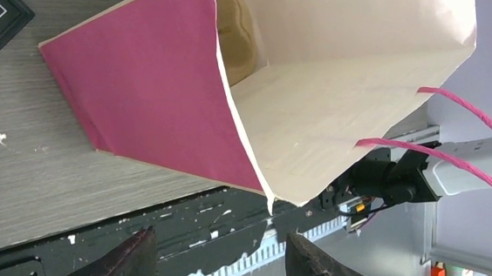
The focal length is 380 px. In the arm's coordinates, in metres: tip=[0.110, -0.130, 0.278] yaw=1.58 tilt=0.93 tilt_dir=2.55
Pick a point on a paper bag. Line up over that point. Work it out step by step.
Paper bag: pixel (360, 41)
Spot straight below the gripper: (51, 177)
Error right in the picture ≈ 0.220 m
Error up in the picture ≈ 0.123 m
Picture right, in the arm's axes = (cos(yaw), sin(yaw)) = (cos(1.58), sin(1.58)) = (-0.009, 1.000)
Picture up, in the arm's axes = (-sin(yaw), cos(yaw)) = (-1.000, -0.009)
Move = error right * picture right + error up * picture up = 0.220 * (-0.009, 1.000) + 0.123 * (-1.000, -0.009) = (-0.125, 0.219) m
New position = tip + move = (0.110, -0.130) + (-0.125, 0.219) = (-0.015, 0.089) m
Length of the move = sqrt((-0.125)^2 + 0.219^2) = 0.252 m
Already lined up (within 0.02 m)? 0.252 >= 0.02, so no
